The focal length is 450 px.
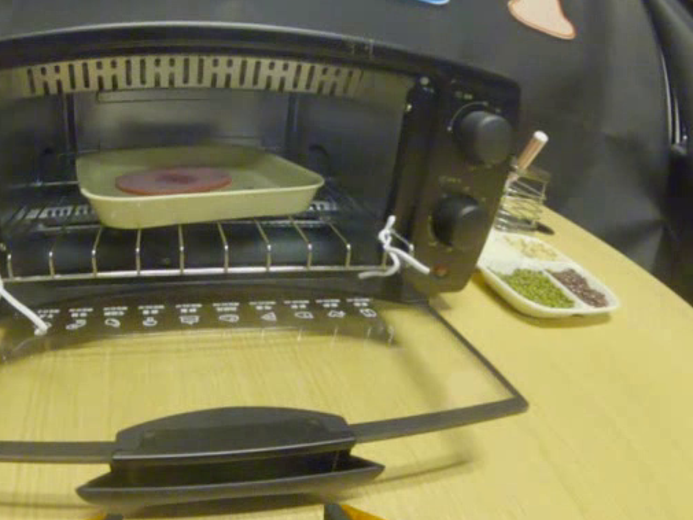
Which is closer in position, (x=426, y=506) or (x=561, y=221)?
(x=426, y=506)

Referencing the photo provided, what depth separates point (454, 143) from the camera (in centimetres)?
26.0

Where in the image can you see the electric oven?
(210,168)

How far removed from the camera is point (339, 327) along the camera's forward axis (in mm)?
278

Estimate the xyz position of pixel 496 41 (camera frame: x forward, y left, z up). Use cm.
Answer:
(62.9, -28.3, 41.7)

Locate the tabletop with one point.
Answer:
(636, 456)

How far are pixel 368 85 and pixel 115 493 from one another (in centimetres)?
26.5

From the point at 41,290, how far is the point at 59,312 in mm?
20

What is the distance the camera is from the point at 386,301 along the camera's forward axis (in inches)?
12.32

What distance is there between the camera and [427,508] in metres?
0.163

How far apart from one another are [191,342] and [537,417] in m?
0.216

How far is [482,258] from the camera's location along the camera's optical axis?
406mm

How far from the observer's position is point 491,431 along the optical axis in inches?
8.55

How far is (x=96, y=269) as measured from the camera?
0.759ft

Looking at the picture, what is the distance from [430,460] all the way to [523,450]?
0.061 metres

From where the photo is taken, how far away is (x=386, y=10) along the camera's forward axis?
54.5 centimetres

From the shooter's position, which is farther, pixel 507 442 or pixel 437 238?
pixel 437 238

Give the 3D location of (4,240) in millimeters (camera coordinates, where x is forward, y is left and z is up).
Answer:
(203, 198, 21)

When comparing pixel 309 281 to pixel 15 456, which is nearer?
pixel 15 456
